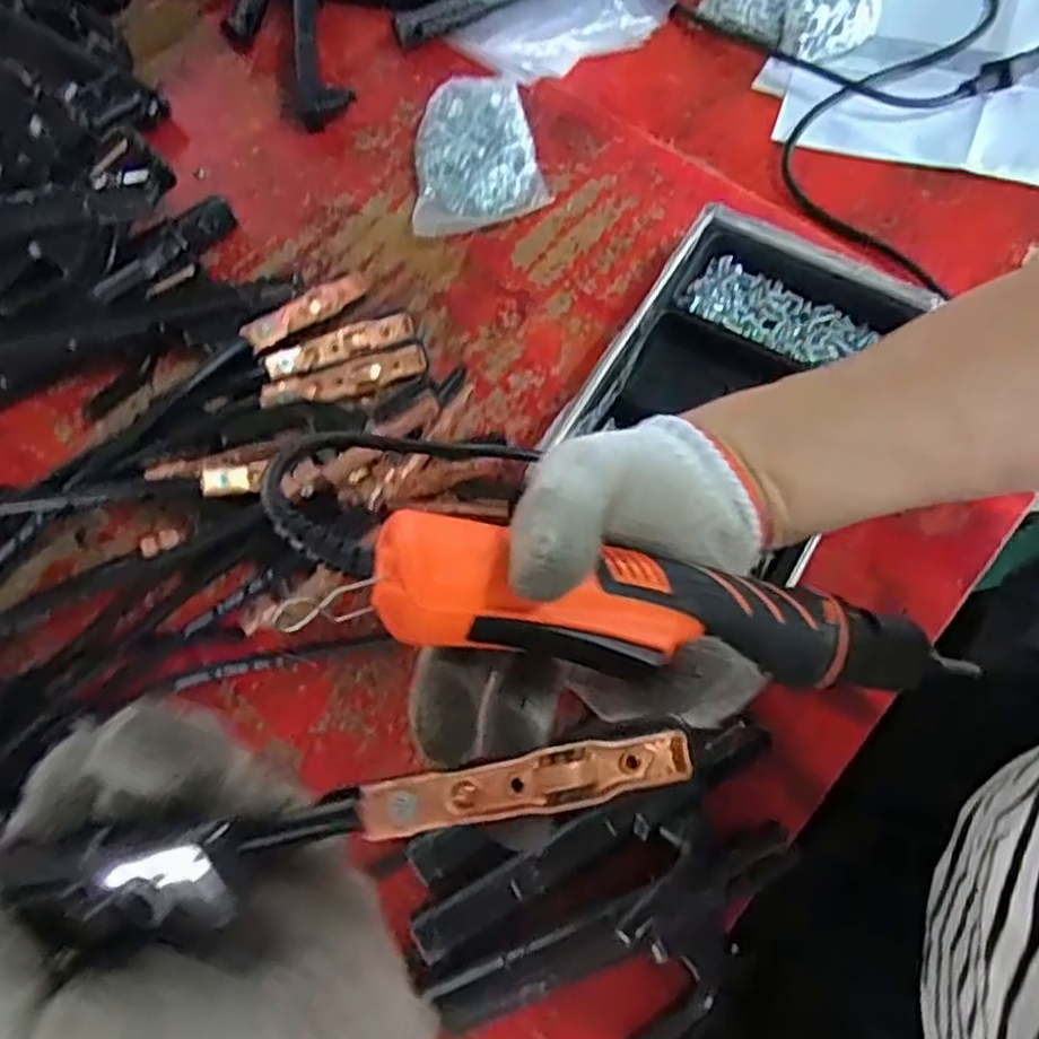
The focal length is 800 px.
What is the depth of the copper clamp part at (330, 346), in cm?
49.3
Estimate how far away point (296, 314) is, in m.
0.503
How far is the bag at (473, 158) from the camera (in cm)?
57.3
